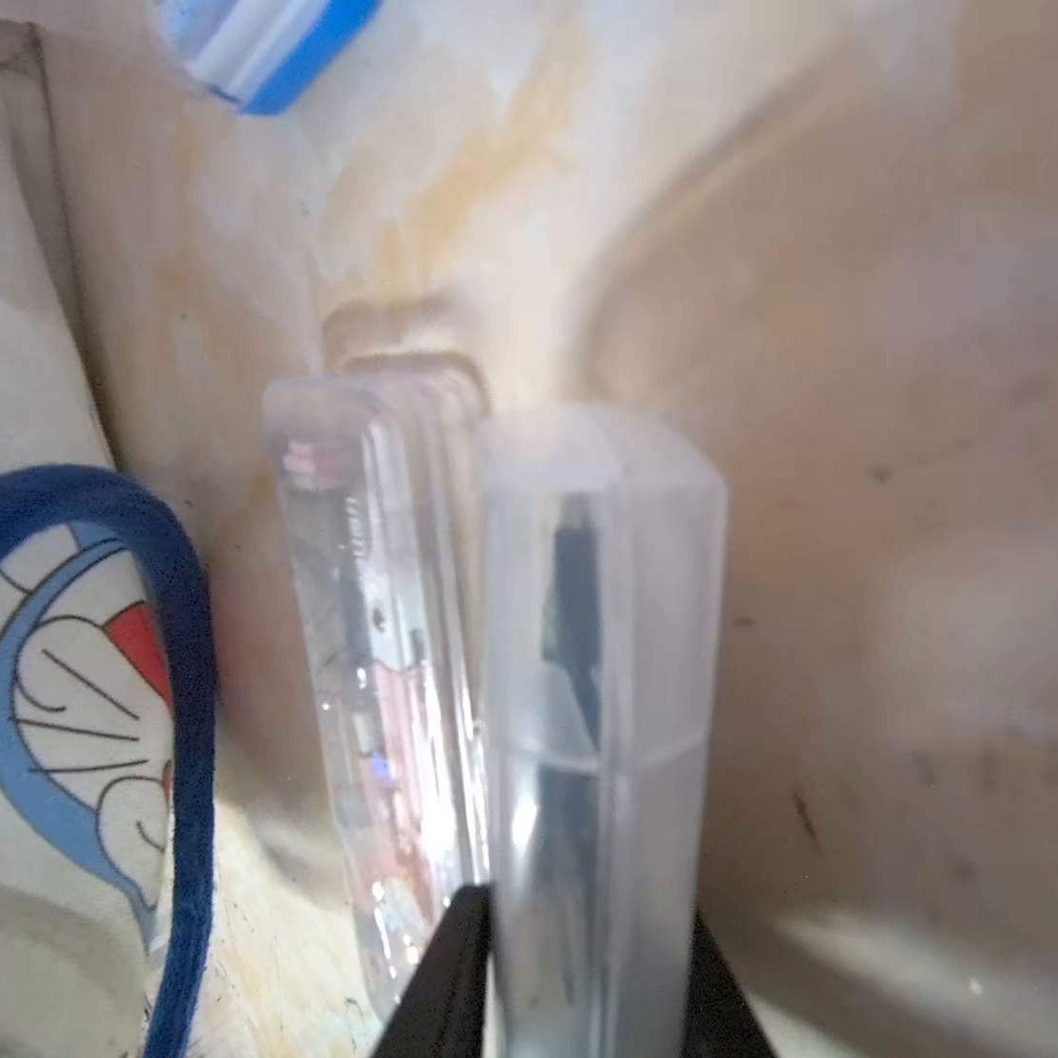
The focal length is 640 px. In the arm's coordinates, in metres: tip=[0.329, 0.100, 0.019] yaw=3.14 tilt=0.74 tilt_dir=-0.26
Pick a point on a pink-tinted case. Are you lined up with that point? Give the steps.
Pink-tinted case: pixel (374, 648)
Where the gripper would land if lowered vertically: (554, 935)
Error right in the image ≈ -0.049 m
Error up in the image ≈ 0.028 m
Image right, in the arm's axes = (cos(yaw), sin(yaw)) = (cos(3.14), sin(3.14)) = (-1.000, 0.002)
Image up, in the arm's axes = (-sin(yaw), cos(yaw)) = (-0.002, -1.000)
Move = error right × image right + error up × image up = -0.049 × (-1.000, 0.002) + 0.028 × (-0.002, -1.000) = (0.049, -0.028) m
Target = tip + move = (0.329, 0.100) + (0.049, -0.028) = (0.378, 0.072) m
Length of the move = √(0.049² + (-0.028)²) = 0.056 m
Lined up (within 0.02 m)? 0.056 ≥ 0.02, so no
